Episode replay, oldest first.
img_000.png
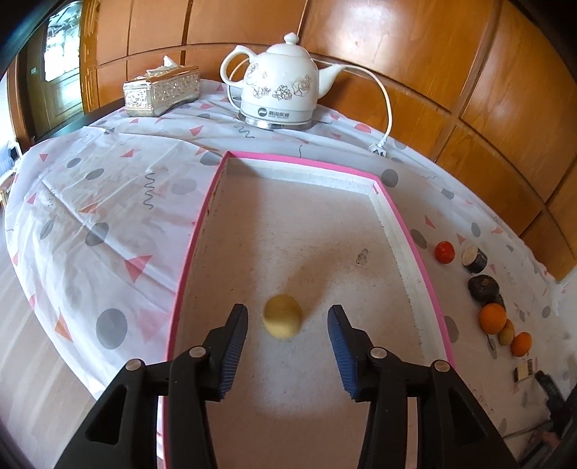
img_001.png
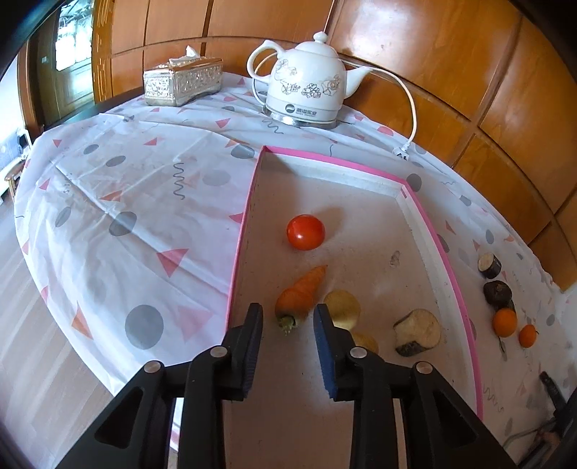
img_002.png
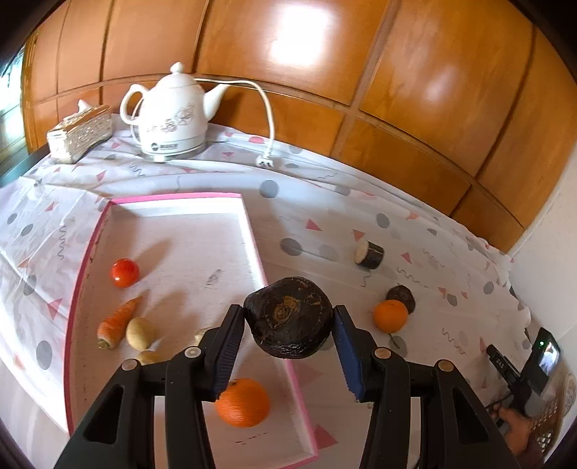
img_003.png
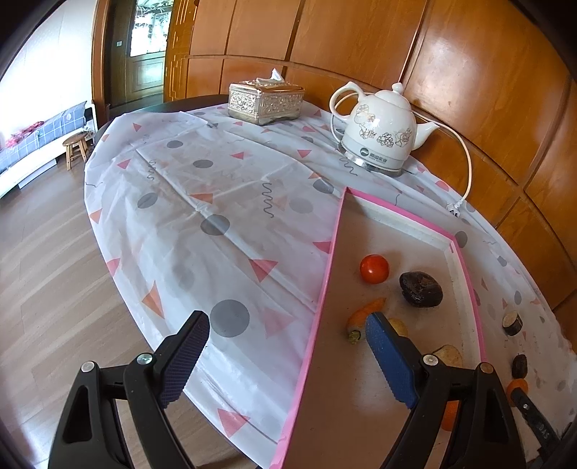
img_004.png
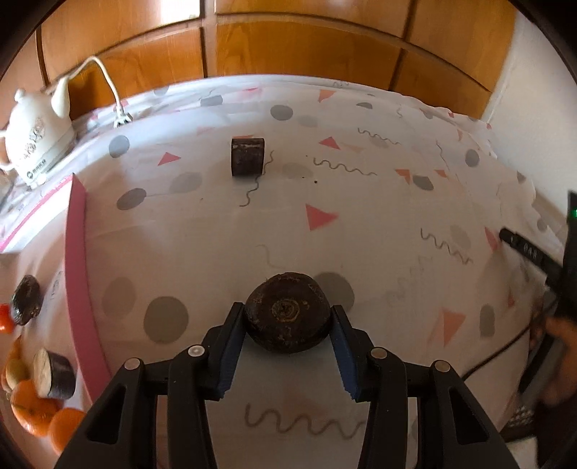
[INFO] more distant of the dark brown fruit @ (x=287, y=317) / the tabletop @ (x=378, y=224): The tabletop
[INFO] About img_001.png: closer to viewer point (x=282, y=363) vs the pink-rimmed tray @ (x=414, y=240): Point (x=282, y=363)
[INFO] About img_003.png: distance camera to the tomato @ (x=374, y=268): 192 mm
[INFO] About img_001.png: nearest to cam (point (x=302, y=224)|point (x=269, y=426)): Point (x=269, y=426)
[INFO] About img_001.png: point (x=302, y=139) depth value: 292 mm
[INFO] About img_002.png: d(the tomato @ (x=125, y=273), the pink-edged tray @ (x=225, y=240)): 123 mm
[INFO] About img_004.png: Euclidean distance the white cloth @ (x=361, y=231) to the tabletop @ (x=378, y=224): 21 mm
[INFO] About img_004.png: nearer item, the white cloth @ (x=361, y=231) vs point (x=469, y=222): The white cloth @ (x=361, y=231)
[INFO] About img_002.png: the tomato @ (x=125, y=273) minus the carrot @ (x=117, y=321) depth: 27 mm
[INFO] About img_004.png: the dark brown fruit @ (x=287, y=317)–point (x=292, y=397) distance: 45 mm
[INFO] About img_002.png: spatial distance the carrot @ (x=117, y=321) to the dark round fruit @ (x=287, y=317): 152 mm
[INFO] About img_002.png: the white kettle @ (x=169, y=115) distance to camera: 299 mm
